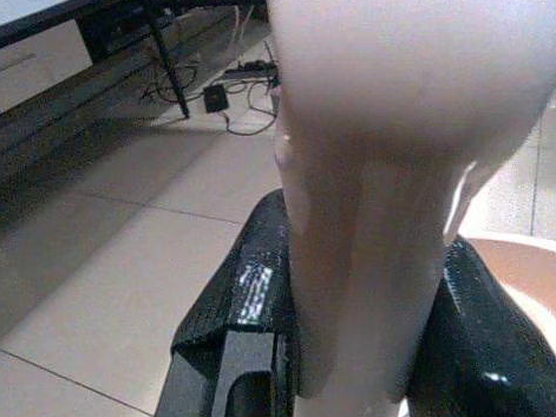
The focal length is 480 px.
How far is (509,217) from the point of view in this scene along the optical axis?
1.084 metres

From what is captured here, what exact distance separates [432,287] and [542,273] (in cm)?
46.8

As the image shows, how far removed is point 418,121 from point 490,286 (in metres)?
0.028

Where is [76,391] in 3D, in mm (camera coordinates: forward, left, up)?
(958, 385, -349)

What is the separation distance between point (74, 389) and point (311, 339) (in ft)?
3.374

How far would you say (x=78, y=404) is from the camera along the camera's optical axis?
936mm

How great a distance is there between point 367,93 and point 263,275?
28 mm

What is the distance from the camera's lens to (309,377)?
74 millimetres

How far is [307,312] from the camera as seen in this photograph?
6.5 cm

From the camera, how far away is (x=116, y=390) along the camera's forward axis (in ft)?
3.097

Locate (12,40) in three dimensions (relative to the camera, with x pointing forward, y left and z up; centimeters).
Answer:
(69.3, 37.9, 24.0)

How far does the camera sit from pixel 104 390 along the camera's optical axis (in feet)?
3.114

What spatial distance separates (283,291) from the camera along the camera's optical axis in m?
0.065

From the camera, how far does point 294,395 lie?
0.073 meters

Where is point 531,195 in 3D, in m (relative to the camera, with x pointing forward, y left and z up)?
(1.126, -0.615, 0.031)

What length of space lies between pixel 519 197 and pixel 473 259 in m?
1.195

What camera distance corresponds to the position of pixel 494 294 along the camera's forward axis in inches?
2.58
